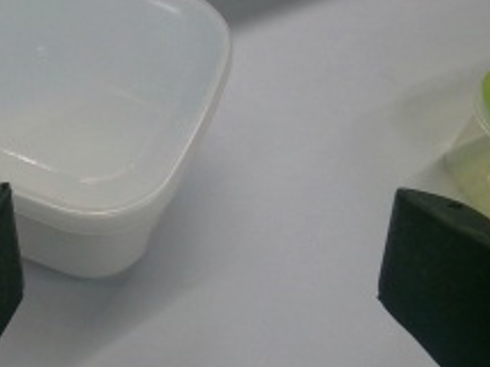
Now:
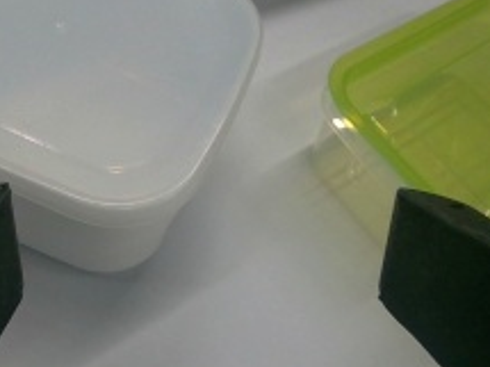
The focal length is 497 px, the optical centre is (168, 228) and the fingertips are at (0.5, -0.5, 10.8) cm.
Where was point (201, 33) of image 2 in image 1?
[174, 48]
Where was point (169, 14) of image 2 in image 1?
[144, 33]
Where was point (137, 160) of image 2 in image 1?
[117, 171]
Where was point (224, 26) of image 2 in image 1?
[195, 41]
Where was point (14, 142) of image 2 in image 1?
out of view
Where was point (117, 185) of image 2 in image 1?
[97, 195]
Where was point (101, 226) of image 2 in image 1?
[84, 234]
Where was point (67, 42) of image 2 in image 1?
[48, 65]
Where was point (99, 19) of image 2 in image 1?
[78, 41]
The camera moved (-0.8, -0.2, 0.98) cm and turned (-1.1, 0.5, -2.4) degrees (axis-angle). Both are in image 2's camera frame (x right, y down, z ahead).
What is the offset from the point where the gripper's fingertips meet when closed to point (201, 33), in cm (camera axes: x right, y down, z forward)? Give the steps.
Same point in image 1: (174, 48)
Lens distortion: small
Without the rotation = (174, 48) rotated by (1.1, -0.5, 2.4) degrees = (177, 37)
Parallax in x = 177 − 201 = -24 px
Pixels from centre = 177 − 168 = 9 px
Depth = (focal length × move right − pixels from centre × move ahead) ÷ parallax = (497 × (-0.8) − 9 × 0.98) ÷ (-24) = (-397.6 − 8.82) ÷ (-24) = -406.42 ÷ (-24) = 16.9 cm
Right of the camera = (x − centre x) × depth ÷ focal length = (201 − 168) × 16.9 ÷ 497 = 1.1 cm
Down from the camera = (y − centre y) × depth ÷ focal length = (33 − 228) × 16.9 ÷ 497 = -6.6 cm
Offset = (right, down, depth) − fingertips = (1.1, -6.6, 16.9) − (0.5, -0.5, 10.8) = (0.6, -6.1, 6.1) cm
Between the fingers? no
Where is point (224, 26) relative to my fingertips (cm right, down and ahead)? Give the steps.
Same point in image 1: (195, 41)
Lens distortion: small
Without the rotation = (195, 41) rotated by (1.1, -0.5, 2.4) degrees = (199, 31)
Parallax in x = 199 − 224 = -25 px
Pixels from centre = 199 − 168 = 31 px
Depth = (focal length × move right − pixels from centre × move ahead) ÷ parallax = (497 × (-0.8) − 31 × 0.98) ÷ (-25) = (-397.6 − 30.38) ÷ (-25) = -427.98 ÷ (-25) = 17.1 cm
Right of the camera = (x − centre x) × depth ÷ focal length = (224 − 168) × 17.1 ÷ 497 = 1.9 cm
Down from the camera = (y − centre y) × depth ÷ focal length = (26 − 228) × 17.1 ÷ 497 = -7.0 cm
Offset = (right, down, depth) − fingertips = (1.9, -7.0, 17.1) − (0.5, -0.5, 10.8) = (1.4, -6.5, 6.3) cm
Between the fingers? no
